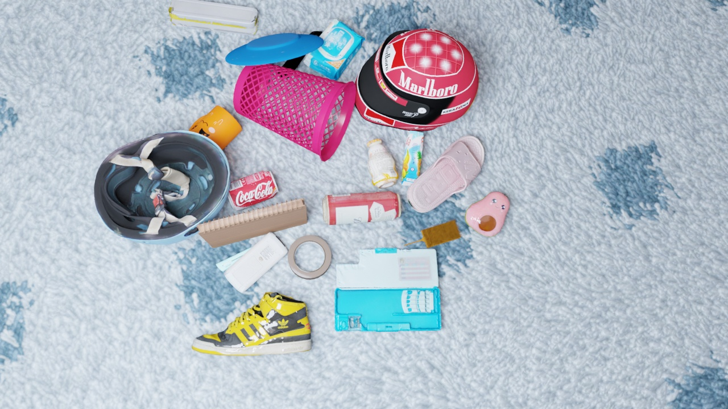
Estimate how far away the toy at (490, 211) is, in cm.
118.5
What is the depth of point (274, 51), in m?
1.160
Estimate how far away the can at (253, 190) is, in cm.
114.2
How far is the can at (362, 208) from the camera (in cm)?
115.3
